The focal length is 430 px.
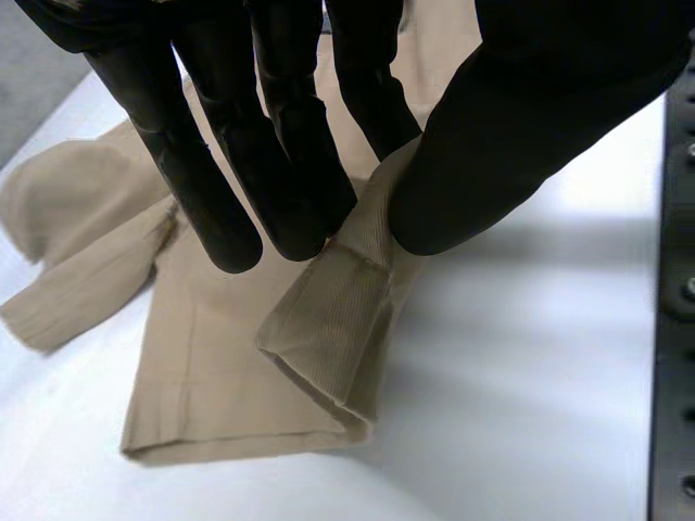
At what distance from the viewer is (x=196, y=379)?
299mm

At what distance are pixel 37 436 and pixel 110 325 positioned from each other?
0.308 feet

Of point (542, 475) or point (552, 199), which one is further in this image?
point (552, 199)

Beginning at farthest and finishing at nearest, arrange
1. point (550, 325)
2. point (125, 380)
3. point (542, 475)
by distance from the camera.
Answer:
point (125, 380)
point (550, 325)
point (542, 475)

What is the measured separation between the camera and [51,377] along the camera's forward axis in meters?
0.344

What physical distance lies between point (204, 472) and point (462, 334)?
0.589ft

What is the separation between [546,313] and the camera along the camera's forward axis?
0.242 m

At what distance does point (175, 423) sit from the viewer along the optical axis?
0.931 ft

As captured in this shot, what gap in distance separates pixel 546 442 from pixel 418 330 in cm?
9.0

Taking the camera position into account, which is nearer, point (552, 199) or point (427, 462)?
point (427, 462)

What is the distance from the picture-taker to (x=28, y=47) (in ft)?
2.401

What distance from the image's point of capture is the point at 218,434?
27.3 cm

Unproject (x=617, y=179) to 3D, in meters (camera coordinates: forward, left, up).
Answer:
(0.266, -0.169, 0.053)

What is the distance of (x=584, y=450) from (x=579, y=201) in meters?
0.148

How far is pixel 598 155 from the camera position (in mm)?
278

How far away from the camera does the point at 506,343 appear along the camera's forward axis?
0.241m

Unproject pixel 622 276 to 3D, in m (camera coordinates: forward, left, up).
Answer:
(0.238, -0.154, -0.007)

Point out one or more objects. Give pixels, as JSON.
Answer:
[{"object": "shorts", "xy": [338, 327]}]
